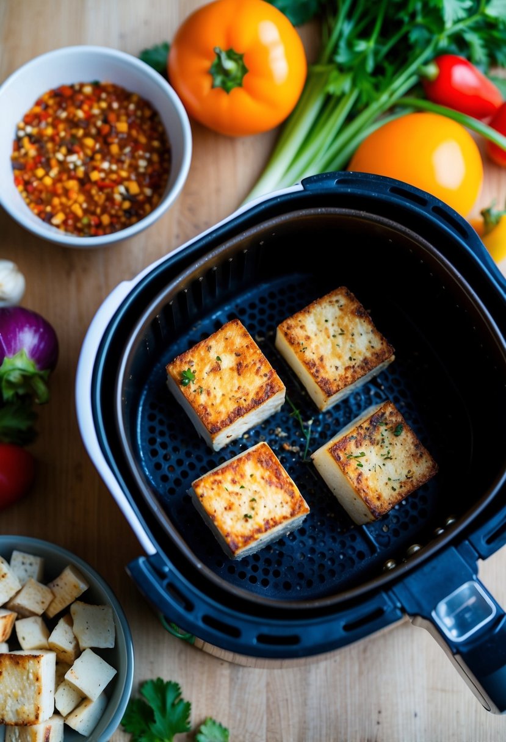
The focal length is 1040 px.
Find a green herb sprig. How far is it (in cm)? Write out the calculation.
Position in the image: (303, 426)
Opposite edges: (289, 397), (306, 459)
Size in pixels = sqrt((306 - 289)^2 + (459 - 397)^2) = 64 px
True size ≈ 3.5 cm
Distance from the camera = focal length * true size / size in pixels = 1040 * 3.5 / 64 = 56.9 cm
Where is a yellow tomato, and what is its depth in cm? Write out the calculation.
Position in the image: (425, 157)
Opposite edges: (365, 138), (481, 177)
Size in pixels = sqrt((481 - 365)^2 + (177 - 138)^2) = 122 px
True size ≈ 6.9 cm
Distance from the camera = focal length * true size / size in pixels = 1040 * 6.9 / 122 = 58.8 cm
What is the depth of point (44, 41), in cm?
62.1
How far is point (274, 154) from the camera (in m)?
0.617
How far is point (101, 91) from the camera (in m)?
0.603
